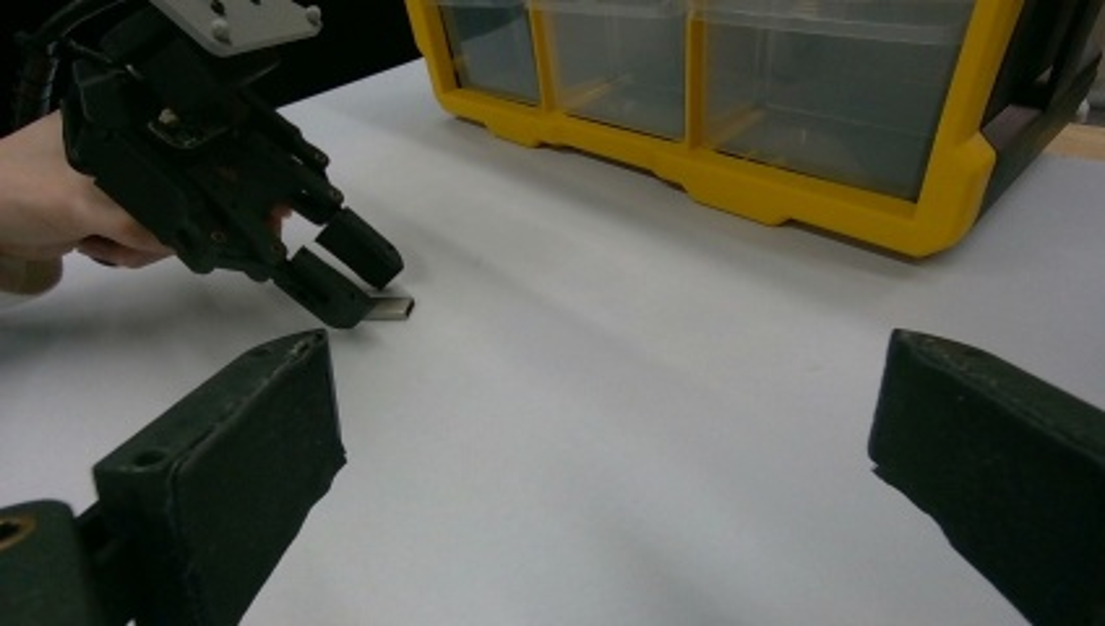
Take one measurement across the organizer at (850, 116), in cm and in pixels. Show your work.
Real size ≈ 33.7 cm
Opposite edges: (488, 127), (1061, 127)
Size in the image = 1061 − 488 = 573 px
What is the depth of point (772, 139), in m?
0.274
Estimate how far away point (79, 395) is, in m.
0.258
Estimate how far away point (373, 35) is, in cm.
83.7
